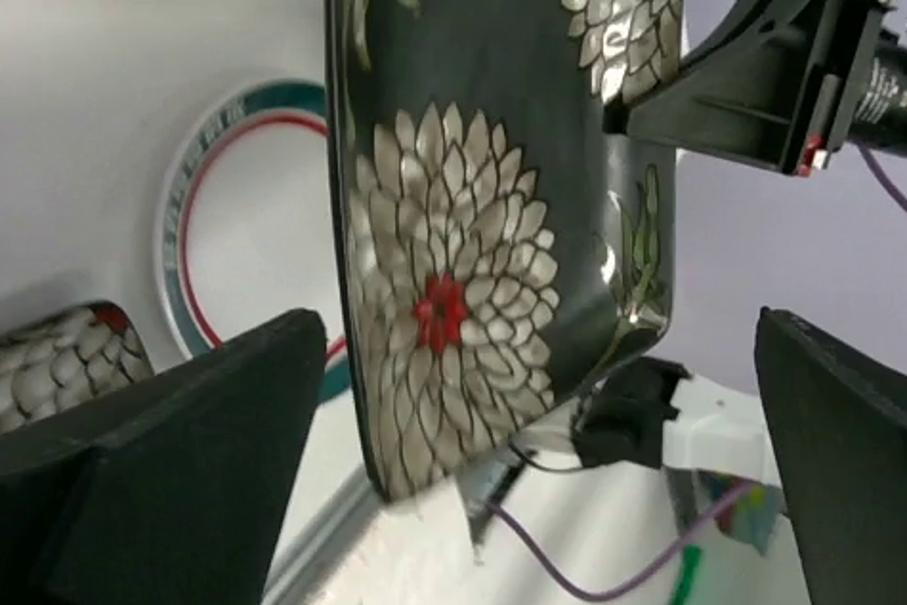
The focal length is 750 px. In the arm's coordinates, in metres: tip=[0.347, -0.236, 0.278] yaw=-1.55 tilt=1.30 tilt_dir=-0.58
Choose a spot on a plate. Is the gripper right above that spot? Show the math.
Plate: at (485, 174)
Spot straight below the gripper: left of the image
Offset right in the image: about 0.075 m
Offset up in the image: about 0.041 m
Image right, in the arm's axes = (cos(yaw), sin(yaw)) = (cos(-1.55), sin(-1.55)) = (0.021, -1.000)
Image up, in the arm's axes = (-sin(yaw), cos(yaw)) = (1.000, 0.021)
Move = offset right * image right + offset up * image up = 0.075 * (0.021, -1.000) + 0.041 * (1.000, 0.021) = (0.043, -0.074) m
Target = tip + move = (0.347, -0.236) + (0.043, -0.074) = (0.390, -0.310) m
Length of the move = sqrt(0.043^2 + (-0.074)^2) = 0.086 m
Lined up (within 0.02 m)? 0.086 >= 0.02, so no
